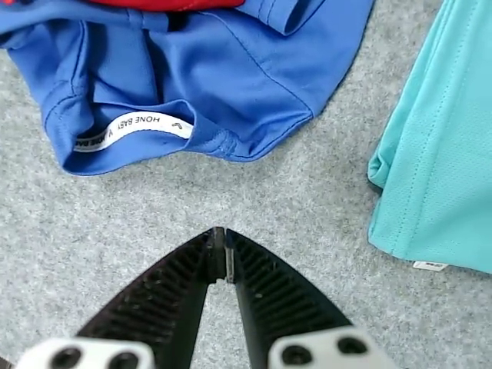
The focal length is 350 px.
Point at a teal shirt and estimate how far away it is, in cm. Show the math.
Location: (437, 146)
Edge pixels: (429, 31), (429, 261)
Size in pixels = 261 - 31 = 230 px
Real size ≈ 10.7 cm
Distance from the camera = focal length * real size / size in pixels = 350 * 10.7 / 230 = 16.3 cm
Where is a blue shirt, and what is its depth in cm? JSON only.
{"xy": [200, 76], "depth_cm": 17.6}
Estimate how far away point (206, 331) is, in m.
0.214
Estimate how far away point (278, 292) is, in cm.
9.9
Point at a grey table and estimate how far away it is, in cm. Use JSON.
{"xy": [91, 224], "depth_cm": 21.5}
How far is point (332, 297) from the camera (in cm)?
19.7
